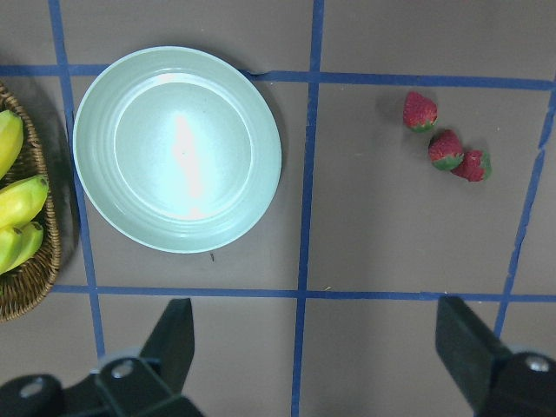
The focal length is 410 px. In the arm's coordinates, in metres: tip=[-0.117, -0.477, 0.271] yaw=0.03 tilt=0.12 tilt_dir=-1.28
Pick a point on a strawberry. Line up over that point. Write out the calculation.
Strawberry: at (420, 109)
Where the gripper would land: (293, 162)
Error right in the picture ≈ 0.117 m
Error up in the picture ≈ 0.054 m
Picture right, in the arm's axes = (cos(yaw), sin(yaw)) = (cos(0.03), sin(0.03)) = (1.000, 0.030)
Picture up, in the arm's axes = (-sin(yaw), cos(yaw)) = (-0.030, 1.000)
Move = error right * picture right + error up * picture up = 0.117 * (1.000, 0.030) + 0.054 * (-0.030, 1.000) = (0.115, 0.058) m
Goal = tip + move = (-0.117, -0.477) + (0.115, 0.058) = (-0.002, -0.419) m
Distance to move = sqrt(0.115^2 + 0.058^2) = 0.129 m
Lined up before moving (within 0.02 m)? 0.129 >= 0.02, so no
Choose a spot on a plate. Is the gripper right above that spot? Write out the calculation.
Plate: at (178, 152)
Where the gripper would land: (293, 162)
Error right in the picture ≈ -0.114 m
Error up in the picture ≈ 0.013 m
Picture right, in the arm's axes = (cos(yaw), sin(yaw)) = (cos(0.03), sin(0.03)) = (1.000, 0.030)
Picture up, in the arm's axes = (-sin(yaw), cos(yaw)) = (-0.030, 1.000)
Move = error right * picture right + error up * picture up = -0.114 * (1.000, 0.030) + 0.013 * (-0.030, 1.000) = (-0.114, 0.010) m
Goal = tip + move = (-0.117, -0.477) + (-0.114, 0.010) = (-0.231, -0.467) m
Distance to move = sqrt((-0.114)^2 + 0.010^2) = 0.114 m
Lined up (within 0.02 m)? 0.114 >= 0.02, so no
